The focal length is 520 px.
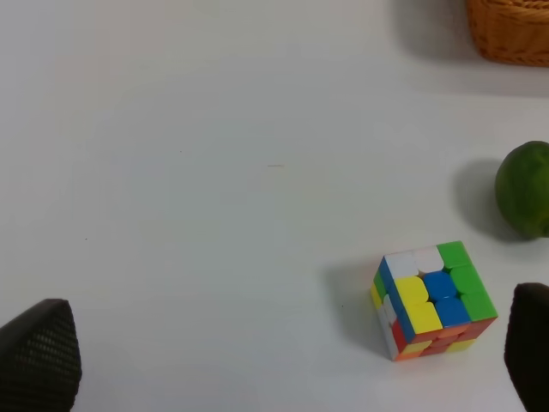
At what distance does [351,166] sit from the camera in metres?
0.38

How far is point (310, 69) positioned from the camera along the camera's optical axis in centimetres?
43.8

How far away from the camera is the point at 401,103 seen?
415mm

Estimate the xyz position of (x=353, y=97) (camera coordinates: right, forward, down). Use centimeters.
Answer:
(6.6, 42.0, -9.1)

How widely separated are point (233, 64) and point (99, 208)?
0.17 meters

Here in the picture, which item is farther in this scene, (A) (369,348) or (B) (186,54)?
(B) (186,54)

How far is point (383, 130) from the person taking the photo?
15.72 inches

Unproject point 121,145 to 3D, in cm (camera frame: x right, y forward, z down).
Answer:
(-11.6, 39.9, -4.9)

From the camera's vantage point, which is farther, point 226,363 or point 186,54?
point 186,54

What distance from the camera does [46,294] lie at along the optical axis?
33.1cm

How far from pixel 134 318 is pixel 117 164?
12.5 cm

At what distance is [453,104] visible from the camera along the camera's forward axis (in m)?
0.41

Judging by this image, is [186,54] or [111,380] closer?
[111,380]

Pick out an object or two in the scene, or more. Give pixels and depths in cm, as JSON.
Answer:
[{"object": "multicoloured puzzle cube", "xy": [433, 300], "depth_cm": 26.6}]

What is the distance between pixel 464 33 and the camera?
45.2 cm

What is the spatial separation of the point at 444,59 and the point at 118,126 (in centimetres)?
27.4

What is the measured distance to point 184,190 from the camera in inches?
14.71

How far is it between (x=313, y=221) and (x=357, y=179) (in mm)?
48
